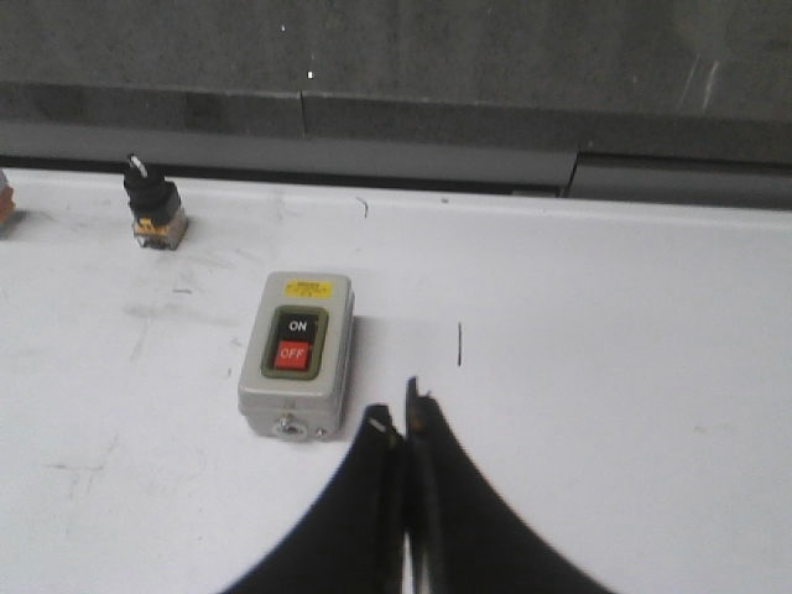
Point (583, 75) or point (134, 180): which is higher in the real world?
point (583, 75)
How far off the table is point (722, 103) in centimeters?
9.1
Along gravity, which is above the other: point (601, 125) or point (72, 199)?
point (601, 125)
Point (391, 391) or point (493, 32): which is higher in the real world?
point (493, 32)
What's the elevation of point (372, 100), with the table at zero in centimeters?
9.1
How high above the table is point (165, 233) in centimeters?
1.9
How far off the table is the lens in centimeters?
33.9
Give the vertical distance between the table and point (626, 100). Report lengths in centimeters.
9.2
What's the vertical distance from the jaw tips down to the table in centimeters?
23.1
